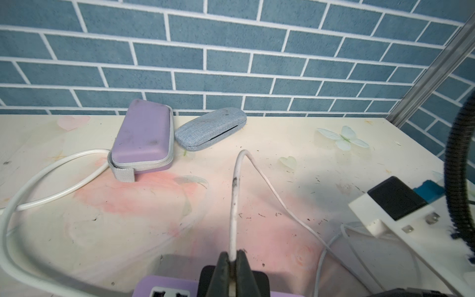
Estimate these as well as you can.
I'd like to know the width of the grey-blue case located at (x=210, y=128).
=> approximately 6 cm
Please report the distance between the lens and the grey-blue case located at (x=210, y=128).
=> approximately 30 cm
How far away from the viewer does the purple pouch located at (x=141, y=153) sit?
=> approximately 23 cm
